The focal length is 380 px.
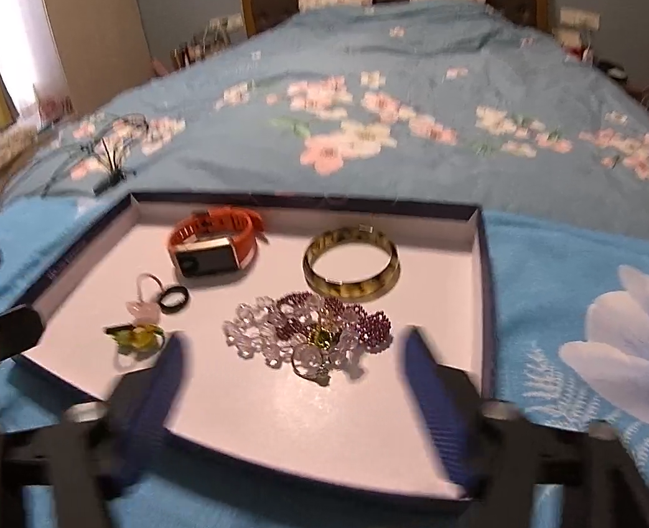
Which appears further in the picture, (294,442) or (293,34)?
(293,34)

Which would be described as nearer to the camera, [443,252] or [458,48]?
[443,252]

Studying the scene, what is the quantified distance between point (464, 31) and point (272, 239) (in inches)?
60.57

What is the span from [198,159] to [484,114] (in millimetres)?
569

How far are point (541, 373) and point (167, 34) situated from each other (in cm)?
299.6

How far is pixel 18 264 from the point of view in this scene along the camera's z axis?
0.289 m

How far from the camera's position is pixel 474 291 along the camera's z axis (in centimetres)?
21.7

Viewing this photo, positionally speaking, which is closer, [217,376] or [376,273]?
[217,376]

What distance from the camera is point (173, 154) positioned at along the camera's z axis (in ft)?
1.869

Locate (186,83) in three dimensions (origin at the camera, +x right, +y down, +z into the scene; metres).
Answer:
(-0.457, -0.609, 1.127)

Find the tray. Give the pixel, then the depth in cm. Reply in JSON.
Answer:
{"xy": [351, 438], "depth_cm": 16.3}

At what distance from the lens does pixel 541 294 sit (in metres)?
0.208

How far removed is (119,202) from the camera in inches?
12.05

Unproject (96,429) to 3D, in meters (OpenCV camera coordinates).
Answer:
(-0.048, 0.037, 0.067)

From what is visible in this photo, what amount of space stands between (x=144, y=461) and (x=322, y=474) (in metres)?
0.099

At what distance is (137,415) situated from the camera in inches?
2.93

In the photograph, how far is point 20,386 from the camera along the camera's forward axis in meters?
0.189

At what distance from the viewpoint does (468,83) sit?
84.9cm
